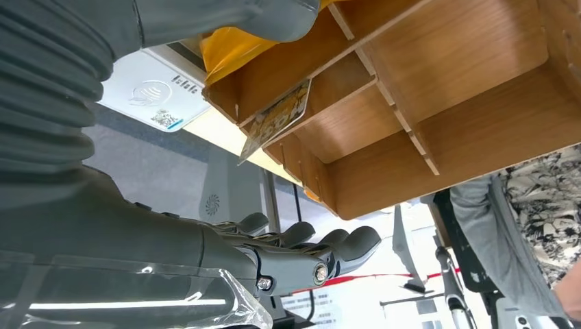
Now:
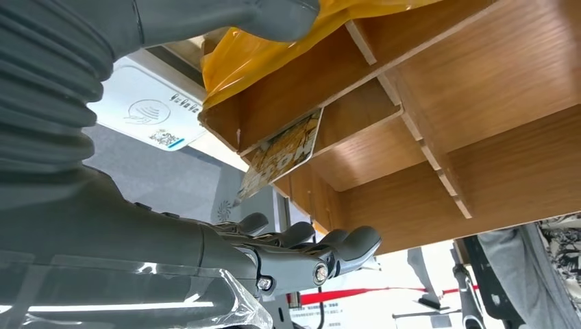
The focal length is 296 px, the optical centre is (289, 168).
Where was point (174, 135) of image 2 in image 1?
[173, 116]
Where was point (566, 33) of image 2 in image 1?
[507, 14]
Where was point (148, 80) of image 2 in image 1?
[153, 62]
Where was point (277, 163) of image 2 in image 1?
[275, 124]
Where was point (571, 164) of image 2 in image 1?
[515, 123]
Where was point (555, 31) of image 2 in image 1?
[498, 12]
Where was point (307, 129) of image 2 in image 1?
[299, 96]
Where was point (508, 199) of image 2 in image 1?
[468, 156]
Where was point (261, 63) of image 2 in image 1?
[257, 42]
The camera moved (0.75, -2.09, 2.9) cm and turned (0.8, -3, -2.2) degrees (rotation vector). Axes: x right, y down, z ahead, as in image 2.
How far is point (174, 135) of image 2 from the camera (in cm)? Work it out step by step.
In image 1: (173, 116)
Lens distortion: small
With the camera's turn undone = (173, 116) rotated by (-0.8, 3, 2.2) degrees = (193, 117)
Shift in x = 193 - 174 = 19 px
Pixels from centre = 193 - 289 = -96 px
Depth = (focal length * move right - pixels from centre * move ahead) / shift = (296 * 0.75 - (-96) * 2.9) / 19 = (222 - (-278.4)) / 19 = 500.4 / 19 = 26.3 cm
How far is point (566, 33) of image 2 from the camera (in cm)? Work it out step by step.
In image 1: (507, 14)
Lens distortion: small
With the camera's turn undone = (507, 14) rotated by (-0.8, 3, 2.2) degrees = (536, 22)
Shift in x = 536 - 566 = -30 px
Pixels from centre = 536 - 289 = 247 px
Depth = (focal length * move right - pixels from centre * move ahead) / shift = (296 * 0.75 - 247 * 2.9) / (-30) = (222 - 716.3) / (-30) = -494.3 / (-30) = 16.5 cm
